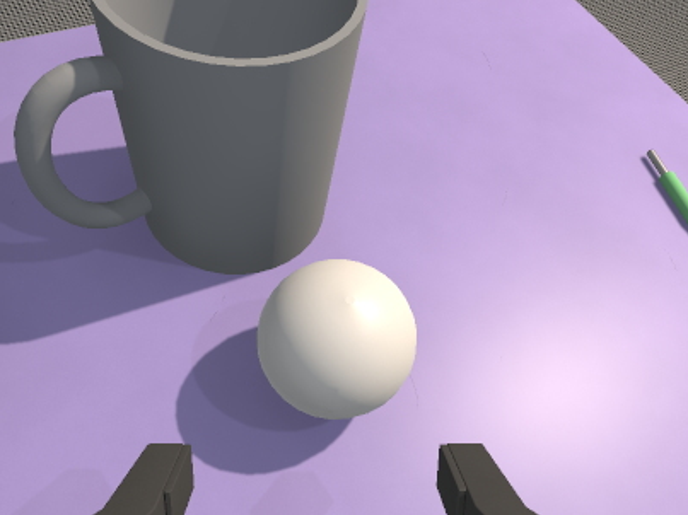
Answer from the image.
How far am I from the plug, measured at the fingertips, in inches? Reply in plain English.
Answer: 10.0 inches from the fingertips.
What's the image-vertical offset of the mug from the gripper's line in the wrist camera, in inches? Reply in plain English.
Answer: Around 3.6 inches up, I think.
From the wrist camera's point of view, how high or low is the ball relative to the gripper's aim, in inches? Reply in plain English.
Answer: Offset is 1.1 inches up.
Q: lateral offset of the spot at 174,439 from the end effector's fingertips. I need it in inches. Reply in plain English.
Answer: About 2.0 inches to the left.
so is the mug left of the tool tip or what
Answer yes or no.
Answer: Yes.
